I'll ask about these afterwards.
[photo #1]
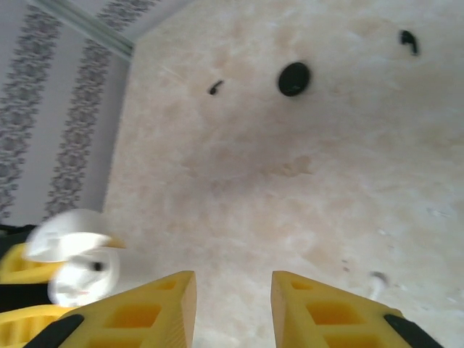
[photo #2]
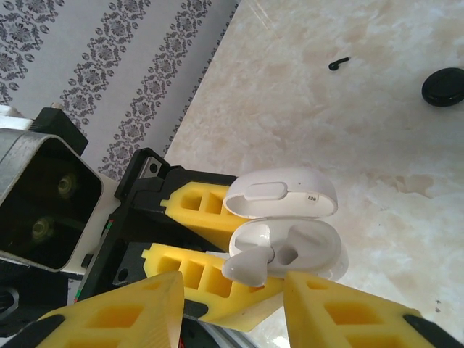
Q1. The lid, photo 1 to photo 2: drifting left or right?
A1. right

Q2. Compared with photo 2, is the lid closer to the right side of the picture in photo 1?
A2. no

